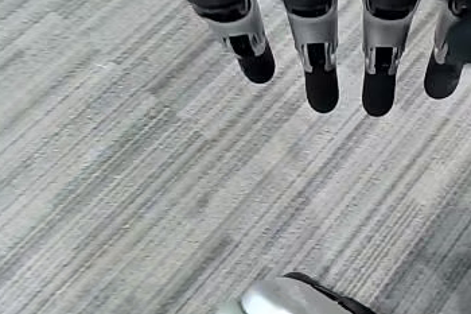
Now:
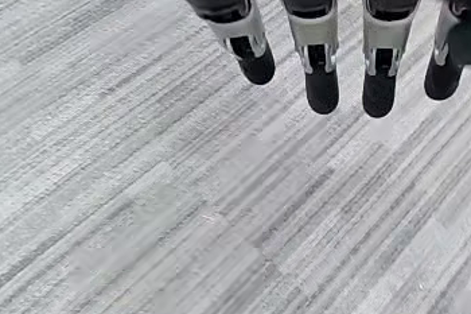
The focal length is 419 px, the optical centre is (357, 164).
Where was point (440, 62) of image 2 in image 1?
on the gripper
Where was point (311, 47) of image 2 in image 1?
on the gripper
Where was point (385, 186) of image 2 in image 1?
hidden
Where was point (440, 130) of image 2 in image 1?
out of view
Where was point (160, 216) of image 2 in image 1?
[93, 54]
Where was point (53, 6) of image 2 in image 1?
out of view
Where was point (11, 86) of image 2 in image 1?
out of view
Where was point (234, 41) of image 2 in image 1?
on the gripper
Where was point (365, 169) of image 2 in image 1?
hidden
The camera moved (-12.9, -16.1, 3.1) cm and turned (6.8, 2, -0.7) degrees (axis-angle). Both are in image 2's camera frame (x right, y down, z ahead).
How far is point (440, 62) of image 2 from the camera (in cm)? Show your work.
In image 1: it moves with the camera, so can't triangulate
Depth: about 15.2 cm
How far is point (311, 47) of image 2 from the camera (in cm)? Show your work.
In image 1: it moves with the camera, so can't triangulate
Depth: about 16.0 cm
